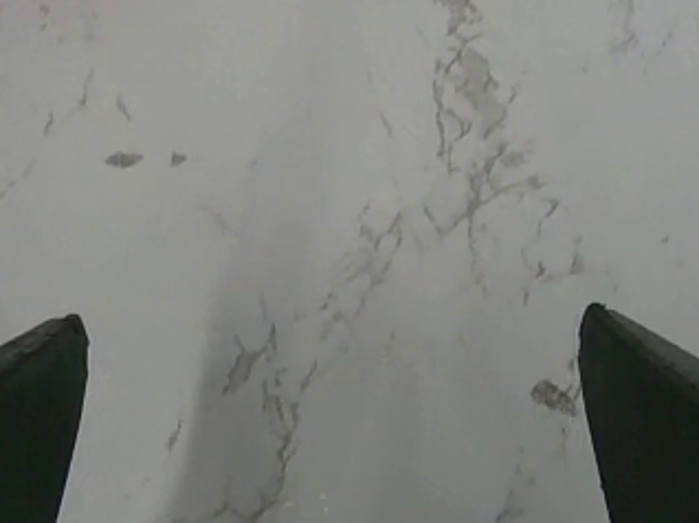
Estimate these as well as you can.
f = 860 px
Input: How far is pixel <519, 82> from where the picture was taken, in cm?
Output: 22.5 cm or so.
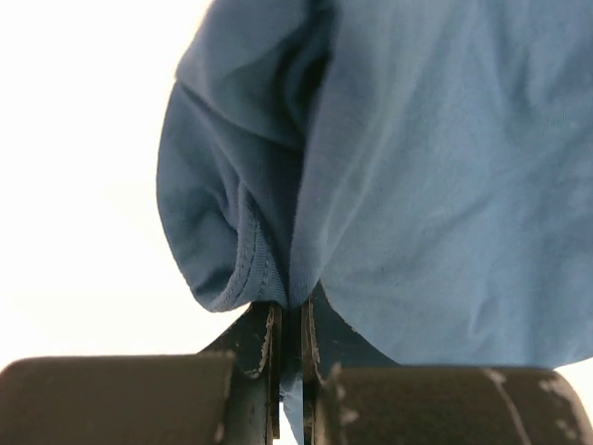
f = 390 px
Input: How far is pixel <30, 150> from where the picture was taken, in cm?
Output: 22.1 cm or so.
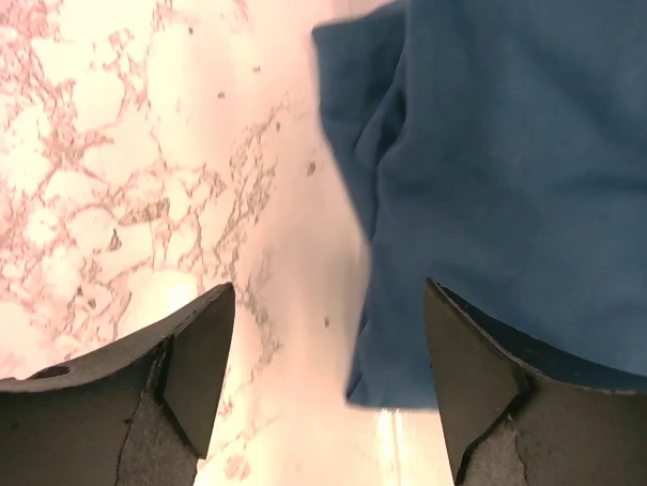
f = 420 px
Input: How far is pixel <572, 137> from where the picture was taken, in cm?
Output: 17.5 cm or so.
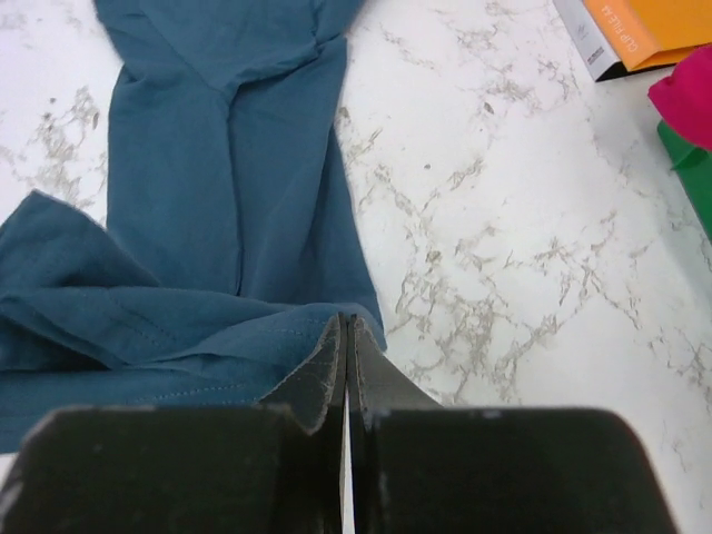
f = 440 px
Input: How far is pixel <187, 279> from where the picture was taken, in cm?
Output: 34.0 cm or so.
